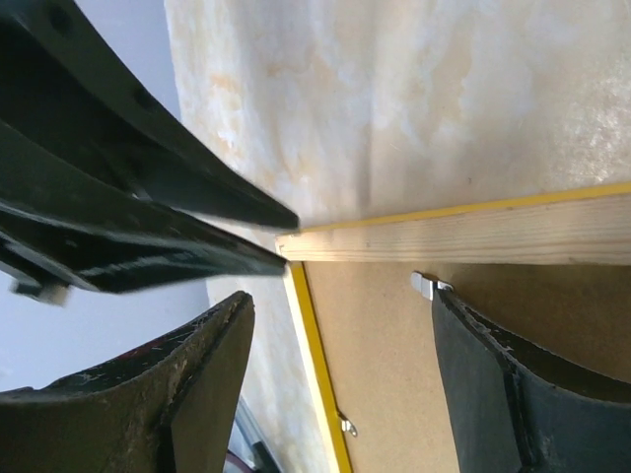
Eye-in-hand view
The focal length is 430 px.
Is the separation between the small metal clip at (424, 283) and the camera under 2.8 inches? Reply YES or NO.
NO
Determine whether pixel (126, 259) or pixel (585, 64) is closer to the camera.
pixel (585, 64)
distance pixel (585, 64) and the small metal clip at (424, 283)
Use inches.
3.4
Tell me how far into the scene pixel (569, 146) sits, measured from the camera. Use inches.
4.1
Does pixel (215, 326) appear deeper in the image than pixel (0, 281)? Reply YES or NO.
NO
